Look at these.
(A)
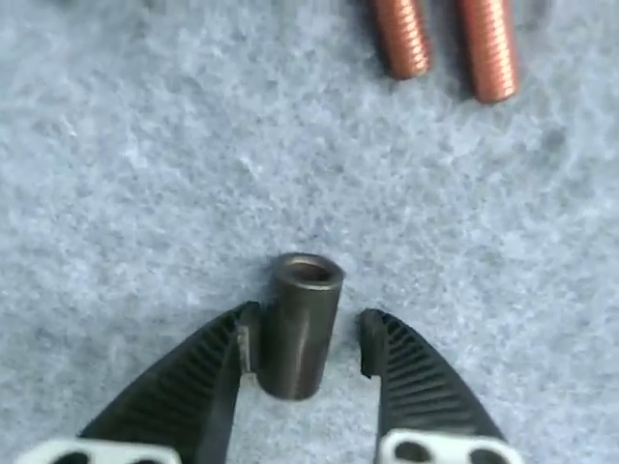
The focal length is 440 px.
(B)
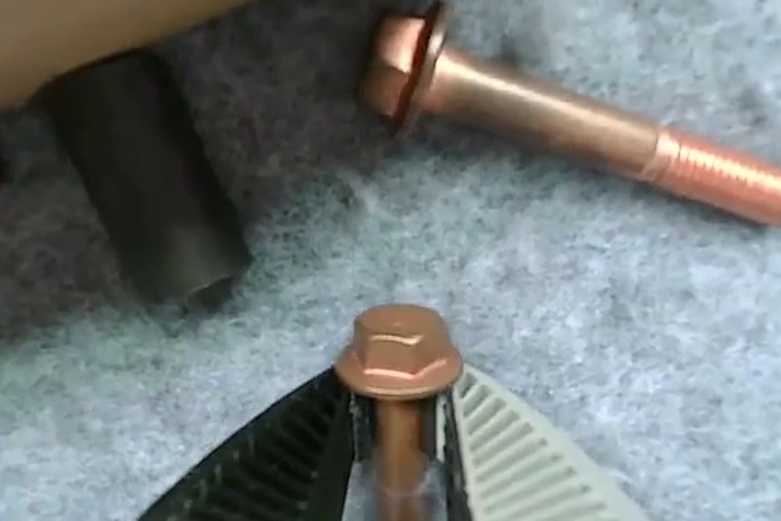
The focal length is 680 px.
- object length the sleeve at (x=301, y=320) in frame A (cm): 3.7
